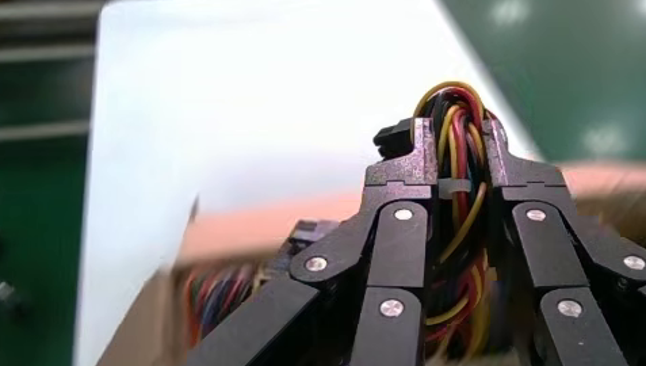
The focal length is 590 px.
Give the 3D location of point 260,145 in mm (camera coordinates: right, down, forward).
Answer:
(-81, -52, 824)

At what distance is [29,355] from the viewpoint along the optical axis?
1419mm

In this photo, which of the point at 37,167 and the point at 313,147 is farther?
the point at 37,167

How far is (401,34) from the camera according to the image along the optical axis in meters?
1.000

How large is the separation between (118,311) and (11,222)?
1.158m

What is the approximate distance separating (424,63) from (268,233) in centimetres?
62.5

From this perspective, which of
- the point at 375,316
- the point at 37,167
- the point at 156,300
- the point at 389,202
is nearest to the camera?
the point at 375,316

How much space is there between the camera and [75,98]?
193.9 centimetres

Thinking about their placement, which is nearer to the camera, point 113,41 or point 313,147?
point 313,147

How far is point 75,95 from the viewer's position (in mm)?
1954

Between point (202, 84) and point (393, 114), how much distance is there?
0.947 feet

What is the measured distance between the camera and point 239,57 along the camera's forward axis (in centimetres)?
95.6

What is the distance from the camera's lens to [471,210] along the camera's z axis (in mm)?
141

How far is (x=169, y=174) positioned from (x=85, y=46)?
88.9 cm

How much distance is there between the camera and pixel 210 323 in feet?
1.040

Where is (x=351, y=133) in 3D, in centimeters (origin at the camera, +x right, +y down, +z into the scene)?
(4.2, -7.0, 83.6)

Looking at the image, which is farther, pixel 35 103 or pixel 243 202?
pixel 35 103

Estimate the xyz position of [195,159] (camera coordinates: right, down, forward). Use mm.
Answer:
(-162, -33, 807)

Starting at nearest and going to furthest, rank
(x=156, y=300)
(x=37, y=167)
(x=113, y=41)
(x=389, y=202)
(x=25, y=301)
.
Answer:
(x=389, y=202) → (x=156, y=300) → (x=113, y=41) → (x=25, y=301) → (x=37, y=167)

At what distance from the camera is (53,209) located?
1.688 meters

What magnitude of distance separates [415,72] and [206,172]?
1.193 ft

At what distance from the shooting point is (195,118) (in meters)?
0.862

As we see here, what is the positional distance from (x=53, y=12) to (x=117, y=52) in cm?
60.2
